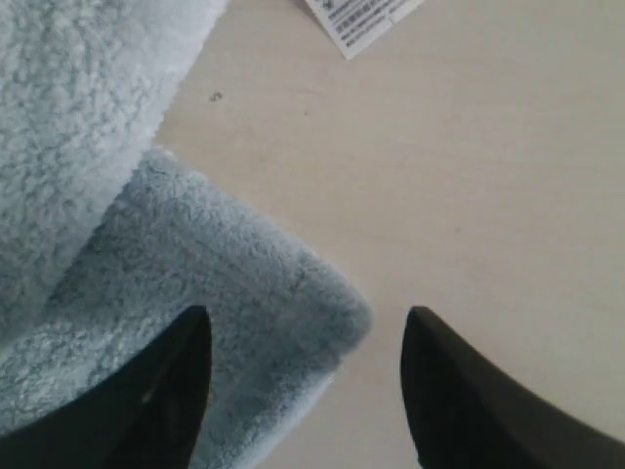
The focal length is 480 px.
Where do I need to move, side to side and up and down, to be pointing at the white tag @ (365, 21)?
(A) right 1.5 centimetres, down 7.5 centimetres (B) right 1.5 centimetres, up 7.5 centimetres
Answer: B
What's the remaining forward stroke to the white tag @ (365, 21)?
(A) 9.5 centimetres (B) 5.4 centimetres (C) 3.0 centimetres
Answer: C
